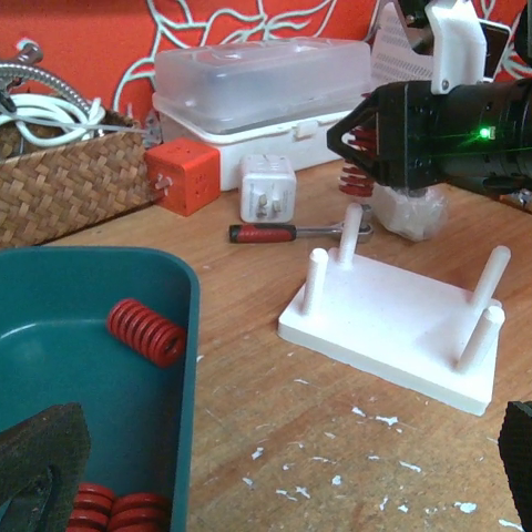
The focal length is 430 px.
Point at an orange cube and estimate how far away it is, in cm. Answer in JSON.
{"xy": [183, 165], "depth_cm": 43.3}
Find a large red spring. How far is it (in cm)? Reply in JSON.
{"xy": [157, 338], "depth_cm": 28.8}
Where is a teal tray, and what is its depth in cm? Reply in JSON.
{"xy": [20, 340], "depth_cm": 30.6}
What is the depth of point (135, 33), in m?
0.539
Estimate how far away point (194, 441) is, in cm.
26.3
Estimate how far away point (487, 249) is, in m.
0.467
